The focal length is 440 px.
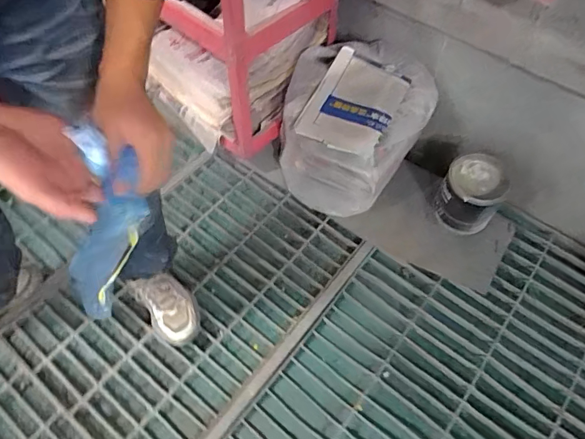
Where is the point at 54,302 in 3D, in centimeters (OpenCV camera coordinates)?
(-58.1, 20.3, 108.0)

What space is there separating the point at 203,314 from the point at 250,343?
13.9 centimetres

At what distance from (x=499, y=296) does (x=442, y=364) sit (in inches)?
9.01

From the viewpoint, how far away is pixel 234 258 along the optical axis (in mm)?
1169

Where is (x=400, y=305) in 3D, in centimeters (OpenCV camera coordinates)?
(27.3, 21.6, 111.5)

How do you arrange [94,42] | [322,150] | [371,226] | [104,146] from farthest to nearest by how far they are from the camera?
[371,226] > [322,150] > [94,42] > [104,146]

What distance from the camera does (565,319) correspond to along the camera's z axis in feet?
3.549

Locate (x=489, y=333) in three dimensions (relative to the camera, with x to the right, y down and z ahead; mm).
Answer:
(481, 278, 1081)

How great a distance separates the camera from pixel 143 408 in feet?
3.168

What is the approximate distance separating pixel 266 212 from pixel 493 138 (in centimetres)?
64.5

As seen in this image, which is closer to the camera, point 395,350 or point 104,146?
point 104,146

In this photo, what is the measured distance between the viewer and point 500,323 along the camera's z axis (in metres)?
1.086

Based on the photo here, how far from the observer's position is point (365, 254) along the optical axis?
1.178m

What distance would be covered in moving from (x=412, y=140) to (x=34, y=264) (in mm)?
983

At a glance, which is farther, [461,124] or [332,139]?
[461,124]

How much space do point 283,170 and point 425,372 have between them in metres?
0.620

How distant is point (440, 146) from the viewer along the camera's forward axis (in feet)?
4.082

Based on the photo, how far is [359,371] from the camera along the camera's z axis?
41.03 inches

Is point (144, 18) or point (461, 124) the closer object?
point (144, 18)

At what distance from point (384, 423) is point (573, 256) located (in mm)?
668

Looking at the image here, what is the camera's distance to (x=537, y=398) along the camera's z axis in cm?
101.0

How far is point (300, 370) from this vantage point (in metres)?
1.032

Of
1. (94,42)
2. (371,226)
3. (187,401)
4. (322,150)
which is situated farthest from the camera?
(371,226)
